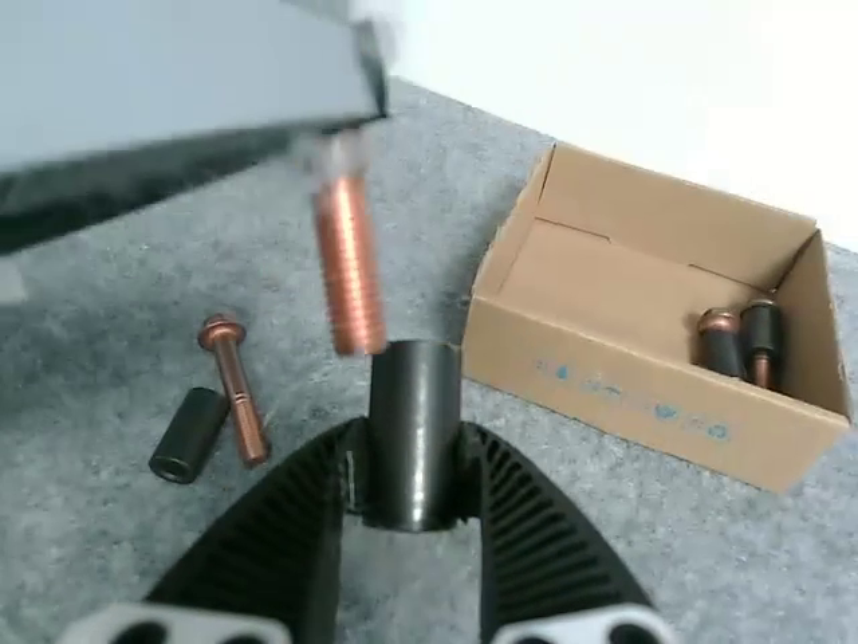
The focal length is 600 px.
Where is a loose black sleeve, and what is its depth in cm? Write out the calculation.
Position in the image: (188, 432)
Endpoints: (168, 481), (213, 390)
Span in pixels = sqrt((213 - 168)^2 + (481 - 390)^2) = 102 px
Physical span: about 3.8 cm
Distance = focal length * physical span / span in pixels = 600 * 3.8 / 102 = 22.4 cm
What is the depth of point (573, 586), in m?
0.082
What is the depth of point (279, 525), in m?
0.091
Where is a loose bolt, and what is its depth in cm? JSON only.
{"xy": [236, 391], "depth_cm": 25.1}
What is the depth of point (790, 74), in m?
0.376
